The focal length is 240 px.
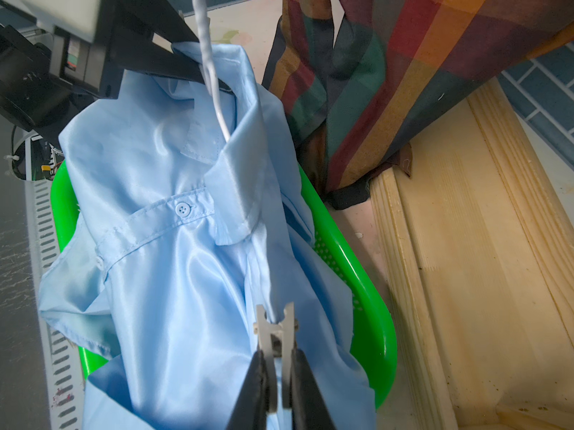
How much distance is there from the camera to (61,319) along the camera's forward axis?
201mm

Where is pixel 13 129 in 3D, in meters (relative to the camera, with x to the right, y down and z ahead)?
(-0.459, -0.133, 0.380)

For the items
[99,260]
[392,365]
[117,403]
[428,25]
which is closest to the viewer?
[117,403]

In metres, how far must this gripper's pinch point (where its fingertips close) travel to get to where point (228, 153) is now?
0.081

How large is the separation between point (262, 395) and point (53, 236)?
0.421m

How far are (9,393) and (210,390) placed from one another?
30.5 centimetres

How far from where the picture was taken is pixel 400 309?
31.9cm

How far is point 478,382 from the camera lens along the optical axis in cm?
30.8

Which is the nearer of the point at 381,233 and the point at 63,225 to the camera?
the point at 63,225

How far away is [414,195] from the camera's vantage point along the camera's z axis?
0.401 m

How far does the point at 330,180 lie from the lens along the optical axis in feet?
1.140

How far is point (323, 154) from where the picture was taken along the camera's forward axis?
346mm

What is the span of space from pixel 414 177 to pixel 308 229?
0.853ft

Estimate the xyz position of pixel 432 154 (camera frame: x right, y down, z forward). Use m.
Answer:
(0.248, -0.096, 0.435)

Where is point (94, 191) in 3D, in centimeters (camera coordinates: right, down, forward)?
(-15.8, -1.8, 18.8)

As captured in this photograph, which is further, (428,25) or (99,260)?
(428,25)

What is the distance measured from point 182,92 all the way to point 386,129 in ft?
0.753

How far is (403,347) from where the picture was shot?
0.315 metres

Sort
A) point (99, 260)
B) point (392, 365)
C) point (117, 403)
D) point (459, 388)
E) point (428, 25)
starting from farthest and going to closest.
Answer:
1. point (459, 388)
2. point (428, 25)
3. point (392, 365)
4. point (99, 260)
5. point (117, 403)

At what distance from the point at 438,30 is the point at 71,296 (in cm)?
41.5

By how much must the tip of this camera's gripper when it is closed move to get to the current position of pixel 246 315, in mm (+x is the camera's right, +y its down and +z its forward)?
(-22, 11, 69)

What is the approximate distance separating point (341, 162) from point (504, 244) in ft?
0.918

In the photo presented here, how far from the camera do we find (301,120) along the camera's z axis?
13.48 inches

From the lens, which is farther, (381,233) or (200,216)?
(381,233)

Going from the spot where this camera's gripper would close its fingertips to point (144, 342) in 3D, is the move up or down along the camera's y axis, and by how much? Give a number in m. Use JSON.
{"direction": "down", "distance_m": 0.031}

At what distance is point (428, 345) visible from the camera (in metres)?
0.276

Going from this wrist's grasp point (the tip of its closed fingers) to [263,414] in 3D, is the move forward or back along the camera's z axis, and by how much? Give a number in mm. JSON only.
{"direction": "back", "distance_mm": 27}
